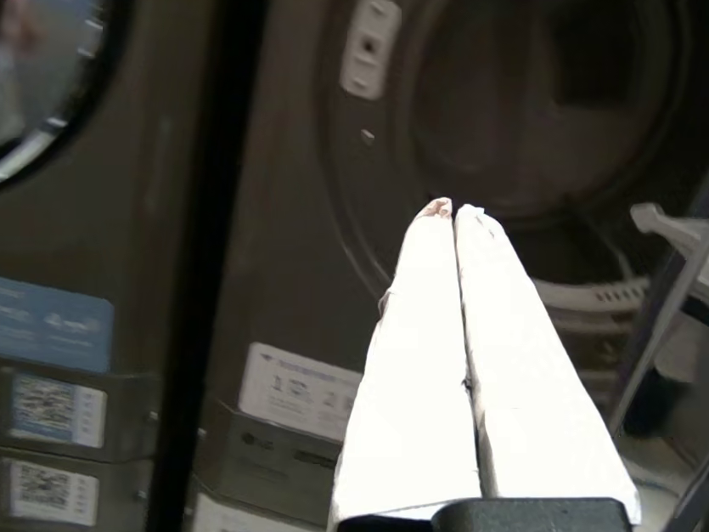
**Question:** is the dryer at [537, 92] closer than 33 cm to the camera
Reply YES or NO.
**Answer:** NO.

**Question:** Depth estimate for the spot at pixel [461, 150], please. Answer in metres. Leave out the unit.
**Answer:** 0.475

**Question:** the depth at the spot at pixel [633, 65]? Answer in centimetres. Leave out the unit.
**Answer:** 43.2

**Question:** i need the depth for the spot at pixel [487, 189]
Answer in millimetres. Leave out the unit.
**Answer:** 489

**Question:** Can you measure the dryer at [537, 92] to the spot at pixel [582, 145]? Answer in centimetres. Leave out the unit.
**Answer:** 6.3

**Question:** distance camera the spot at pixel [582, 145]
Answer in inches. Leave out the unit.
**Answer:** 18.3

